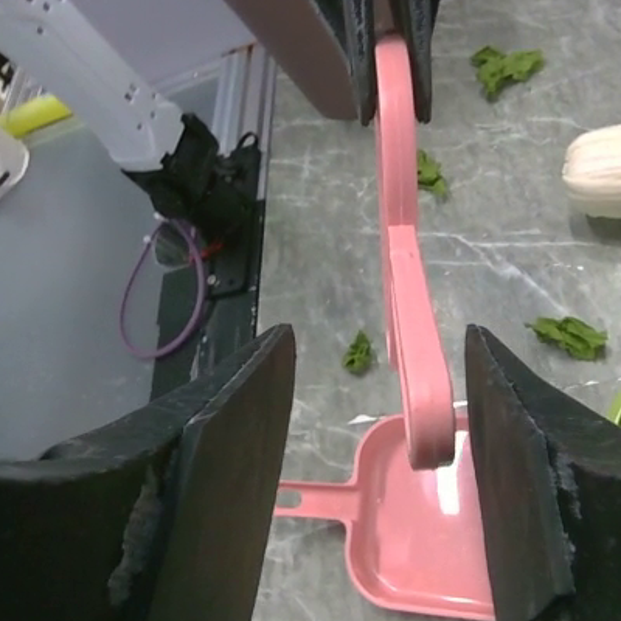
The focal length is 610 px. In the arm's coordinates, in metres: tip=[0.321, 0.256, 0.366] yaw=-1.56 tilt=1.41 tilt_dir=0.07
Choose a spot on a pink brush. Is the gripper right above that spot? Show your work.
Pink brush: at (410, 323)
Spot straight below the gripper: (566, 525)
Gap right in the image ≈ 0.014 m (measured parallel to the ground, though from here the point appears left of the landing spot)
Gap up in the image ≈ -0.004 m
Image right, in the arm's axes = (cos(yaw), sin(yaw)) = (cos(-1.56), sin(-1.56)) = (0.011, -1.000)
Image up, in the arm's axes = (-sin(yaw), cos(yaw)) = (1.000, 0.011)
Move = gap right × image right + gap up × image up = 0.014 × (0.011, -1.000) + (-0.004) × (1.000, 0.011) = (-0.004, -0.014) m
Goal = tip + move = (0.321, 0.256) + (-0.004, -0.014) = (0.317, 0.242) m
Length of the move = √((-0.004)² + (-0.014)²) = 0.015 m
Lined up (within 0.02 m)? 0.015 < 0.02, so yes
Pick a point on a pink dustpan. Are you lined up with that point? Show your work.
Pink dustpan: at (410, 520)
Spot straight below the gripper: (566, 525)
Gap right in the image ≈ -0.119 m
Gap up in the image ≈ 0.007 m
Image right, in the arm's axes = (cos(yaw), sin(yaw)) = (cos(-1.56), sin(-1.56)) = (0.011, -1.000)
Image up, in the arm's axes = (-sin(yaw), cos(yaw)) = (1.000, 0.011)
Move = gap right × image right + gap up × image up = -0.119 × (0.011, -1.000) + 0.007 × (1.000, 0.011) = (0.006, 0.119) m
Goal = tip + move = (0.321, 0.256) + (0.006, 0.119) = (0.327, 0.375) m
Length of the move = √(0.006² + 0.119²) = 0.119 m
Lined up (within 0.02 m)? 0.119 ≥ 0.02, so no
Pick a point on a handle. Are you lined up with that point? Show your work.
Handle: at (334, 502)
Spot straight below the gripper: (566, 525)
Gap right in the image ≈ -0.172 m
Gap up in the image ≈ 0.019 m
Image right, in the arm's axes = (cos(yaw), sin(yaw)) = (cos(-1.56), sin(-1.56)) = (0.011, -1.000)
Image up, in the arm's axes = (-sin(yaw), cos(yaw)) = (1.000, 0.011)
Move = gap right × image right + gap up × image up = -0.172 × (0.011, -1.000) + 0.019 × (1.000, 0.011) = (0.017, 0.172) m
Goal = tip + move = (0.321, 0.256) + (0.017, 0.172) = (0.338, 0.428) m
Length of the move = √(0.017² + 0.172²) = 0.173 m
Lined up (within 0.02 m)? 0.173 ≥ 0.02, so no
